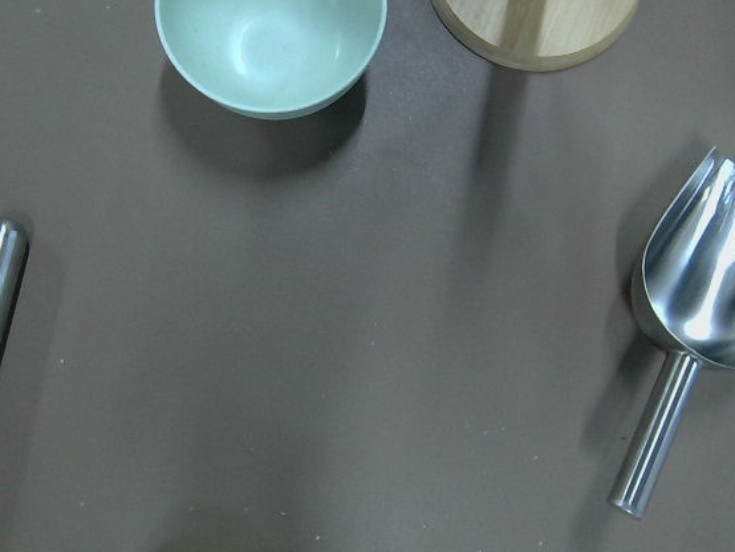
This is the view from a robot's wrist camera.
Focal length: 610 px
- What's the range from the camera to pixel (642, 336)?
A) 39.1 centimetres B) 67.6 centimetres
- A
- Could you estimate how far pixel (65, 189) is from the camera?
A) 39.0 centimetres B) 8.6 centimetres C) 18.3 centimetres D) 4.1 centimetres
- A
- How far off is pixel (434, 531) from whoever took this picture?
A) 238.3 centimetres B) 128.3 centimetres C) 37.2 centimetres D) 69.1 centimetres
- C
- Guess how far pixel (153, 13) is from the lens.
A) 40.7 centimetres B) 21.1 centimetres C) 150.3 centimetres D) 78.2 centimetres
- A
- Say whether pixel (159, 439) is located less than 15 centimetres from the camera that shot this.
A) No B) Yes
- A
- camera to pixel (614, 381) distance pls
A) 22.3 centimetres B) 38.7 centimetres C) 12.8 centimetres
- B
